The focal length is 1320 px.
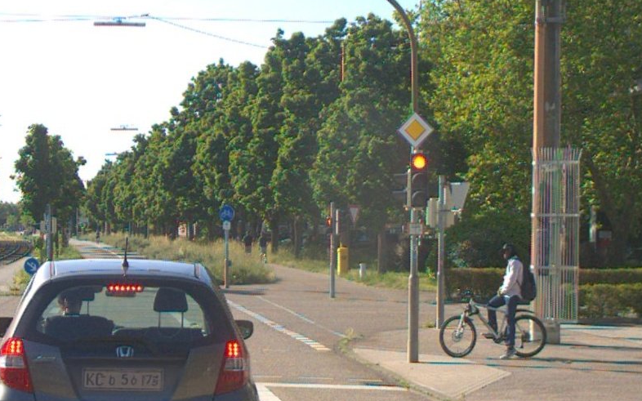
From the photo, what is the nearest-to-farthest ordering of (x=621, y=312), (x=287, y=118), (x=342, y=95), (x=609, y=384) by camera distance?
(x=609, y=384) → (x=621, y=312) → (x=342, y=95) → (x=287, y=118)

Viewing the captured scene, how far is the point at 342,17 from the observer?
231 feet

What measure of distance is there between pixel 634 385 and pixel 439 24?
160ft

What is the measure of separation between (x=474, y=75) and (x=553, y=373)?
4625 centimetres

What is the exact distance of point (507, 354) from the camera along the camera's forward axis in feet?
71.0

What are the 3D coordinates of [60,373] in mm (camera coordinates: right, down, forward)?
(-1495, 949, 7477)

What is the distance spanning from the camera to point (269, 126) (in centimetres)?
7883

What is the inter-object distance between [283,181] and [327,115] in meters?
9.37

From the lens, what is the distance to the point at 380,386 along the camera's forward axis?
1704cm

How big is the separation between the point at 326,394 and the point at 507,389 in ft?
7.61

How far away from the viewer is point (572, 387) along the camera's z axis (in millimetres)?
16621

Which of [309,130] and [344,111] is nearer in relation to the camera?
[344,111]

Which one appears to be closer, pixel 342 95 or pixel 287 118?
pixel 342 95

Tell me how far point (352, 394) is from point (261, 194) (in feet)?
205

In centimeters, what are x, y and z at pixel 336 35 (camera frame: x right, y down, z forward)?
(77, -821, 7015)

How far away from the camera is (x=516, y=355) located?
21.8 meters

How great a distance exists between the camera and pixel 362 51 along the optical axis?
187 feet

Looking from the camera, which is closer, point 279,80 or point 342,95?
point 342,95

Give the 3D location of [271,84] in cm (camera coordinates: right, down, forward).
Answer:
(-299, -667, 8016)

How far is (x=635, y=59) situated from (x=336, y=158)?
12930mm

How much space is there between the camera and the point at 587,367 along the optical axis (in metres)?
19.2

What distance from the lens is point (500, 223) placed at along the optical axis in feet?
182

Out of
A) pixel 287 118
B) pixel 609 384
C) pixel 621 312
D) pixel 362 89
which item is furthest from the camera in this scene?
pixel 287 118
